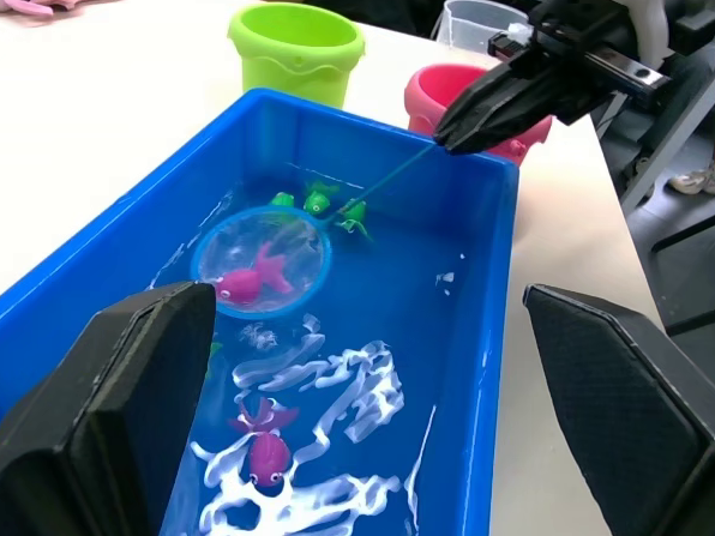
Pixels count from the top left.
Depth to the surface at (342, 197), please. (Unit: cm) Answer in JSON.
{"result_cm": 33.6}
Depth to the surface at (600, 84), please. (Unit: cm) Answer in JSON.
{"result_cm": 23.3}
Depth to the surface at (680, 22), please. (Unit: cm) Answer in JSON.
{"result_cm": 23.2}
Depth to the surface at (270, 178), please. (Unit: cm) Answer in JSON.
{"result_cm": 34.3}
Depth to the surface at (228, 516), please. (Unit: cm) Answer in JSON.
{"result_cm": 18.7}
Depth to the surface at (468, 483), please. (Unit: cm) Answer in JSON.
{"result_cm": 15.2}
